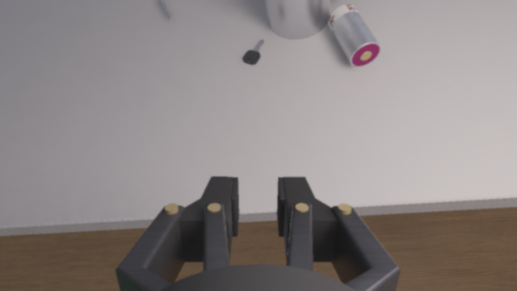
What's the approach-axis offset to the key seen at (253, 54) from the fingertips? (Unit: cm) 27.1 cm along the approach axis.
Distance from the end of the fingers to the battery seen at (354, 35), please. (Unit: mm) About 252 mm straight-line.
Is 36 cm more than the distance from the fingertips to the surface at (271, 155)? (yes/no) yes
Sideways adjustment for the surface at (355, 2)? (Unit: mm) My estimate is 116 mm to the right.
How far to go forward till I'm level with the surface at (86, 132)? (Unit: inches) The surface at (86, 132): 8.8 in.
